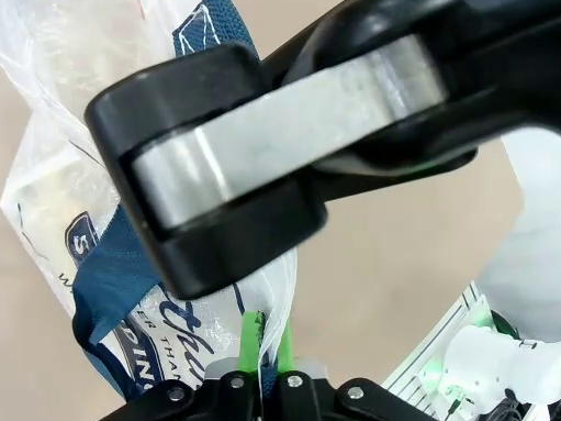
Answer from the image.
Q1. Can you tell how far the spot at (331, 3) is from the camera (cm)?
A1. approximately 49.8 centimeters

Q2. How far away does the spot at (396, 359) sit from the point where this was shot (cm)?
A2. approximately 48.6 centimeters

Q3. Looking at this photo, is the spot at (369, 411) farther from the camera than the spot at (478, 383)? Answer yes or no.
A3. no

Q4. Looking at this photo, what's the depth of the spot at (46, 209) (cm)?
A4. approximately 31.4 centimeters

